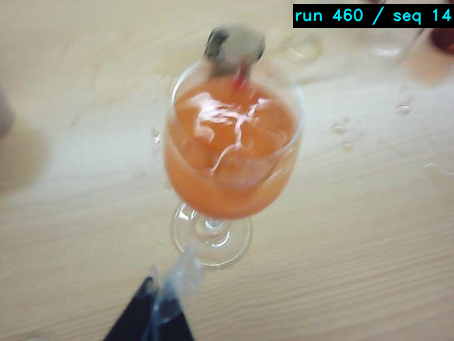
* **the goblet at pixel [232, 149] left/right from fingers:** right by 28 mm
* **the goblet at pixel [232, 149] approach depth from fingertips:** 102 mm
